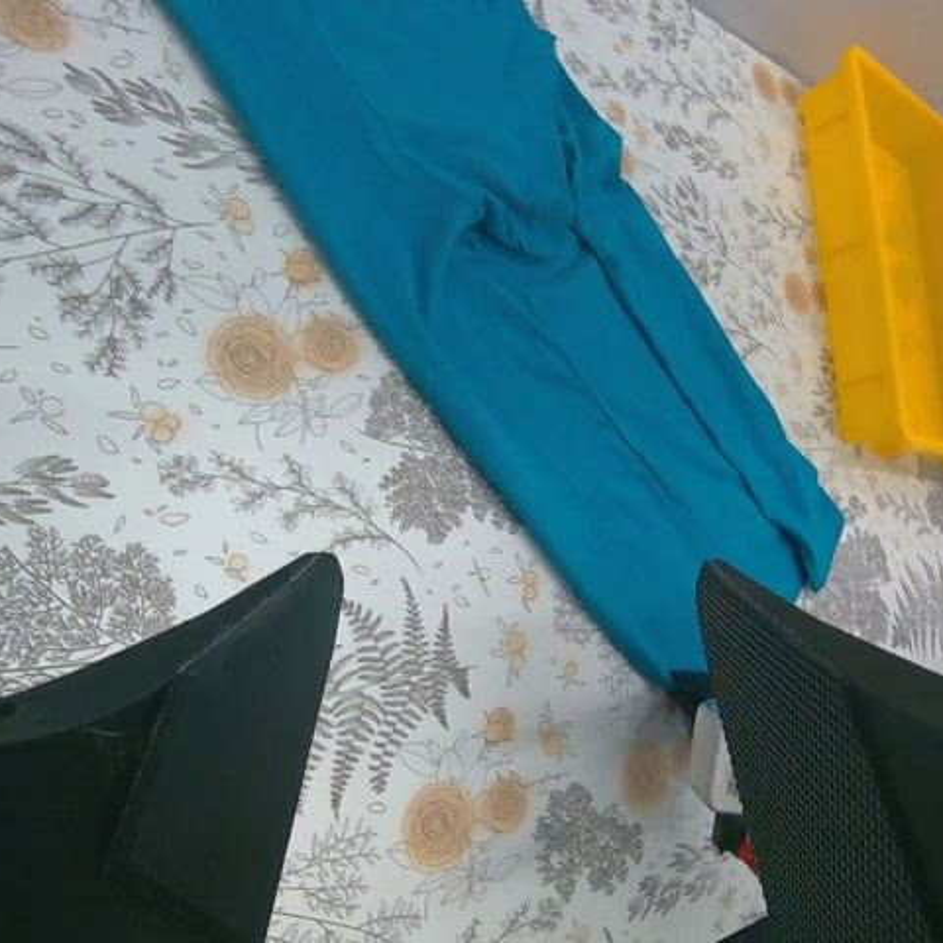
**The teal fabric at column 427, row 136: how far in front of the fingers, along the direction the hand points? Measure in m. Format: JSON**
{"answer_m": 0.337}

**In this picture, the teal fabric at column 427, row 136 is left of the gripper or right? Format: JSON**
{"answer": "left"}

